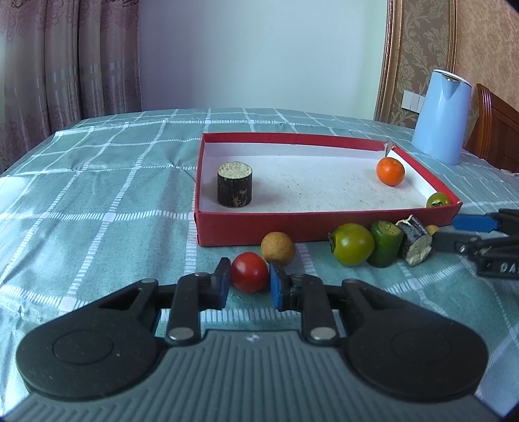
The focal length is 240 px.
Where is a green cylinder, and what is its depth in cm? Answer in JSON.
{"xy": [386, 243], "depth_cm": 17.6}
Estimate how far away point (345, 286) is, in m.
0.091
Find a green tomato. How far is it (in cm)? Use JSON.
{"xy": [353, 244], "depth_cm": 17.0}
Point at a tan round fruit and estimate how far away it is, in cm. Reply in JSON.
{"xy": [278, 247], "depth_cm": 17.0}
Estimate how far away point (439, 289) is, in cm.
15.8
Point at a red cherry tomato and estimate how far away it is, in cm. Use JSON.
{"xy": [250, 272], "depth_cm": 14.2}
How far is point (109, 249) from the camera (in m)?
0.177
